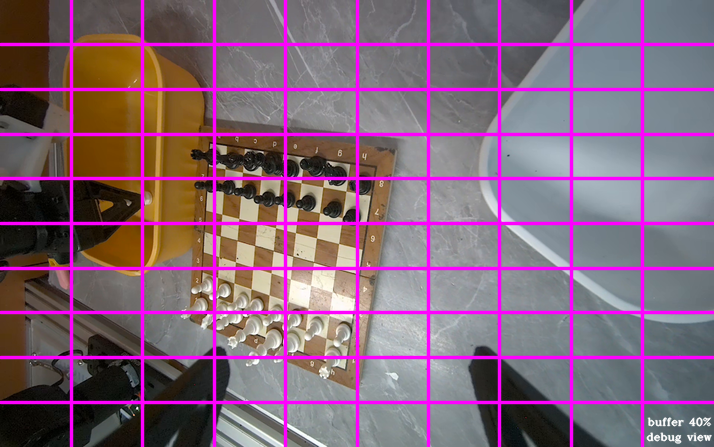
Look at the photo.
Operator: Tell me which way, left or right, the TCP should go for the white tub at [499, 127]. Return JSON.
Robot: {"result": "right"}
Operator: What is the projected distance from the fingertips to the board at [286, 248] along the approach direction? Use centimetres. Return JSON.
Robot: {"result_cm": 17.5}
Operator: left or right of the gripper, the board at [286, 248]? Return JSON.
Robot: {"result": "left"}
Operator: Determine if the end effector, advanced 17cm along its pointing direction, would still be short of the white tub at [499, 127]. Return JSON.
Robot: {"result": false}
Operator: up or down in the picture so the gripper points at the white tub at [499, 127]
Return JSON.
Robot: {"result": "up"}
